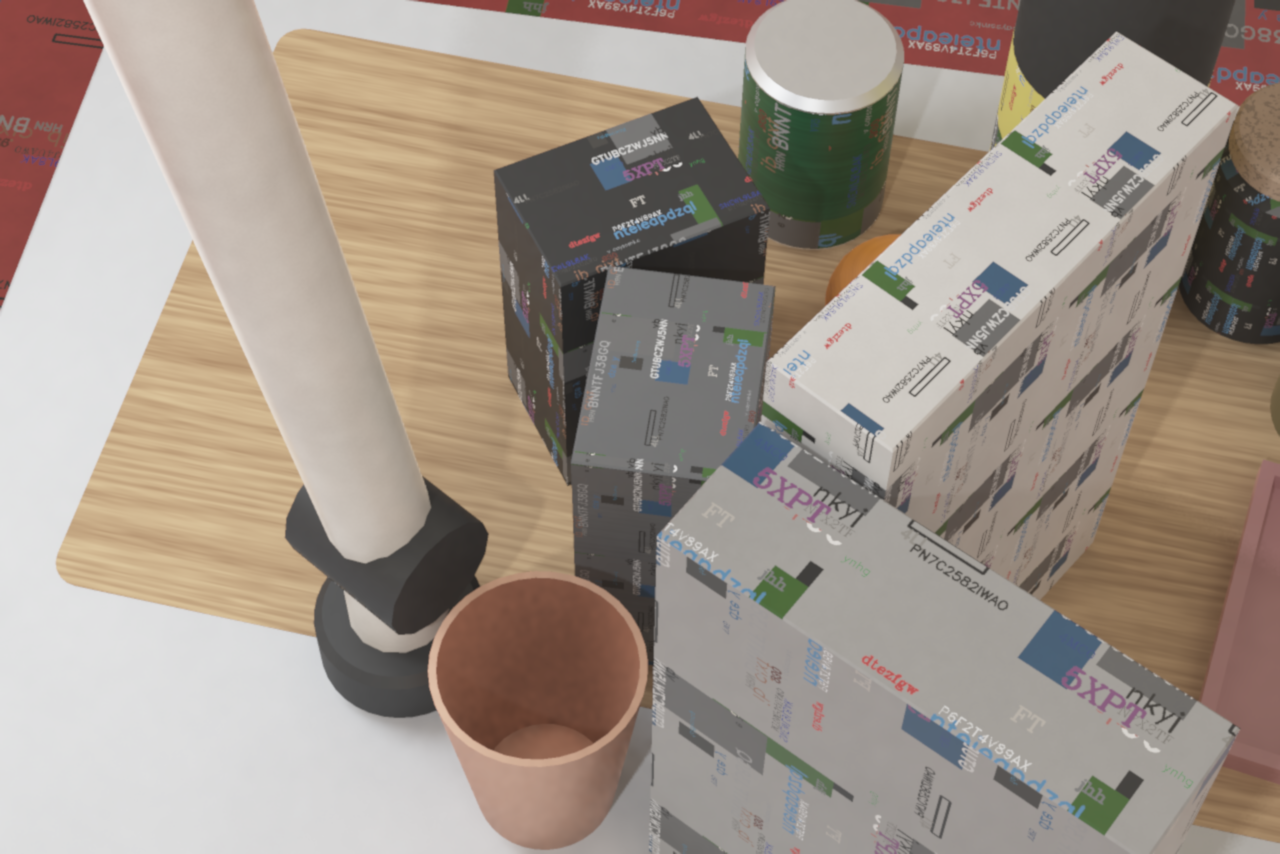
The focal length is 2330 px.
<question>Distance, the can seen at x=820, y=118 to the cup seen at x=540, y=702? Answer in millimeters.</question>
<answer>Taking depth into account, the can seen at x=820, y=118 and the cup seen at x=540, y=702 are 297mm apart.</answer>
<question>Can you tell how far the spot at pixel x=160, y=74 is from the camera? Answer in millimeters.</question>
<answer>The estimated depth of the spot at pixel x=160, y=74 from the camera is 638mm.</answer>
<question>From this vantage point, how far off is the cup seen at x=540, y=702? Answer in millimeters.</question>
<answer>In this image, the depth of the cup seen at x=540, y=702 is roughly 992mm.</answer>
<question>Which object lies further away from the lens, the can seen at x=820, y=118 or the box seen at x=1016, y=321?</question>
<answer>As for the can seen at x=820, y=118 and the box seen at x=1016, y=321, the farther away is the can.</answer>
